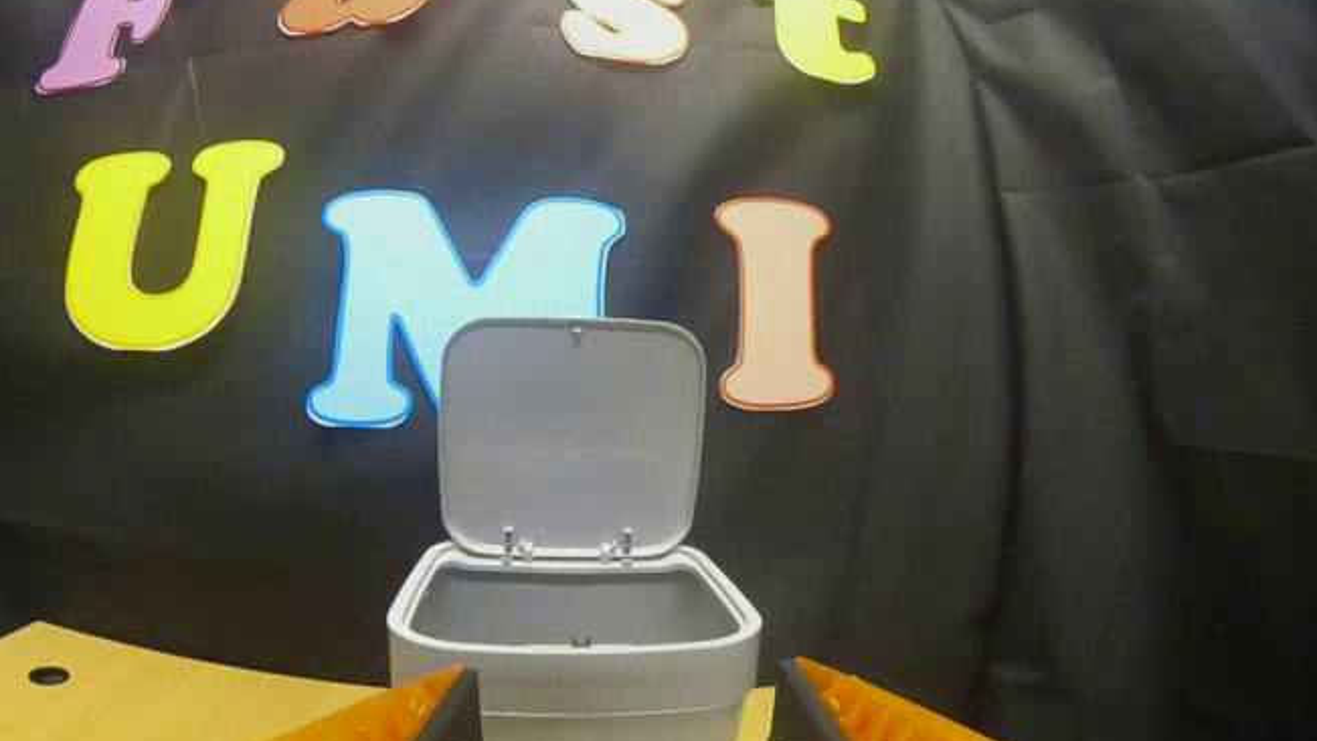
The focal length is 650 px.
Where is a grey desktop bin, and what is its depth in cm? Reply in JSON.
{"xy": [605, 630], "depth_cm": 50.0}
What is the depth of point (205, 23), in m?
0.631
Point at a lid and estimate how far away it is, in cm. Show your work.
Position in the image: (569, 393)
Opposite edges: (439, 433), (700, 442)
Span in pixels = √((700 − 439)² + (442 − 433)²) = 261 px
Physical span ≈ 20.1 cm
Distance from the camera = focal length × physical span ÷ span in pixels = 650 × 20.1 ÷ 261 = 50.1 cm
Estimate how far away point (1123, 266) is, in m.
0.674
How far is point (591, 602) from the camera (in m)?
0.500
